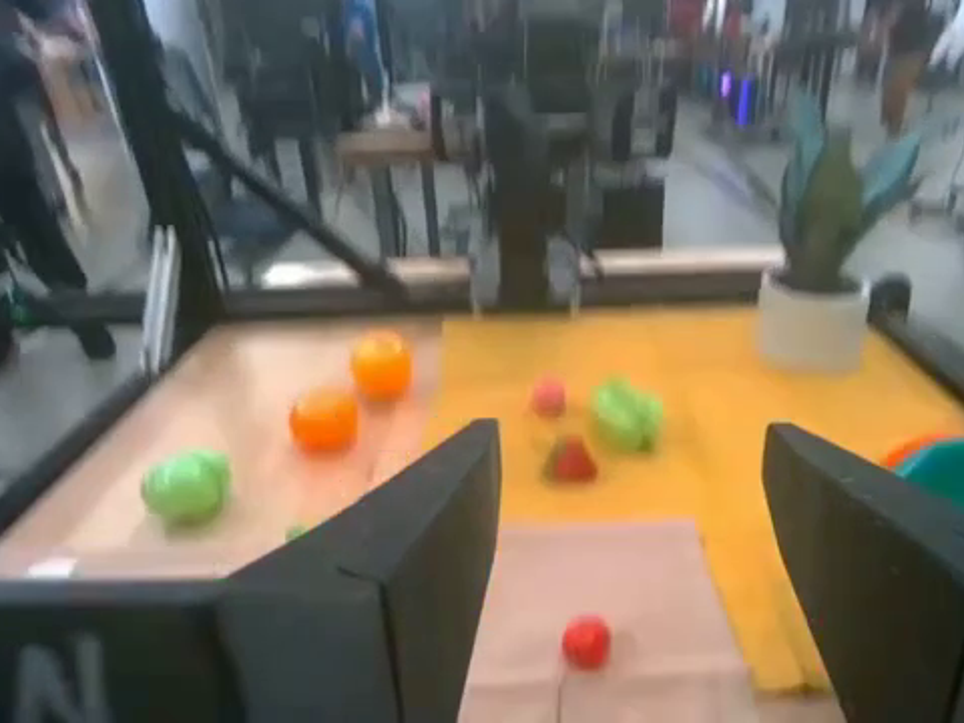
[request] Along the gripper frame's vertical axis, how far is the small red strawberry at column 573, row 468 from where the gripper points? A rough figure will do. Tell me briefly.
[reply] Move the gripper 17 centimeters down.
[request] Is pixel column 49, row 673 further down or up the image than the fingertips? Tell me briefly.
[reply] Pixel column 49, row 673 is further down in the image.
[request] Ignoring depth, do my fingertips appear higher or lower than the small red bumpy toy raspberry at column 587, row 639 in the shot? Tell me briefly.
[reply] The fingertips are higher in the shot.
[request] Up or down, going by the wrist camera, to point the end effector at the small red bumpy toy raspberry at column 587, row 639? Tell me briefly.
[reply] Should be down.
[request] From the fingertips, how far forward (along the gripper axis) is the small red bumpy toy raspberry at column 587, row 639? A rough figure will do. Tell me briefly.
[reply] 16 centimeters or so.
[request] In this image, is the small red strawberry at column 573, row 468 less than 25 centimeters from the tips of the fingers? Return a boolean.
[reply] False
